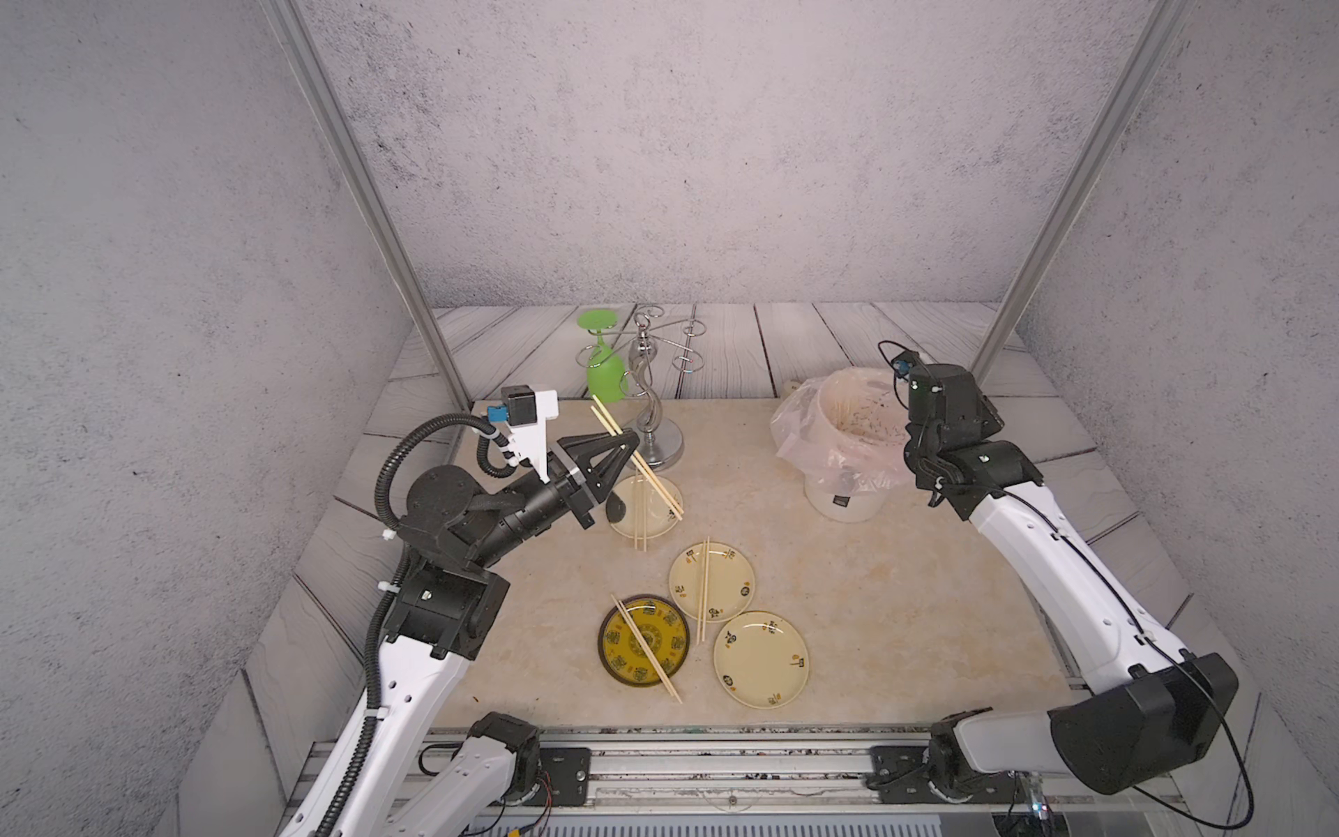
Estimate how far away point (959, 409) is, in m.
0.562
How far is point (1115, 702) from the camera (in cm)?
39.8
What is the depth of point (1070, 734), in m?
0.448
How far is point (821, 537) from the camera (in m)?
1.015
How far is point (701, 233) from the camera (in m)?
0.967
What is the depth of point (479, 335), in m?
1.136
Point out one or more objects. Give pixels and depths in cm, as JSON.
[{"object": "yellow patterned plate", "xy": [663, 629], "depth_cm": 88.6}, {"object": "aluminium base rail", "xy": [633, 779], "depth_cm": 75.7}, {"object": "green plastic spoon", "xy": [607, 367], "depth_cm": 103.6}, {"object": "silver metal hook stand", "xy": [647, 325], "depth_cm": 91.0}]
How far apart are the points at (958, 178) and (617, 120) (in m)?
0.576
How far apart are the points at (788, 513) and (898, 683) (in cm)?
34.6
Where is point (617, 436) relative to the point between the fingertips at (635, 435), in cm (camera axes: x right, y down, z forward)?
-1.7, 0.2, -1.7
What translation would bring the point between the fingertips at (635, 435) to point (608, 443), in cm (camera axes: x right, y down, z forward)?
-2.6, 0.9, -2.2
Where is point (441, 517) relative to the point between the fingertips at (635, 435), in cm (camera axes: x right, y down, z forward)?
-14.5, 6.8, -13.7
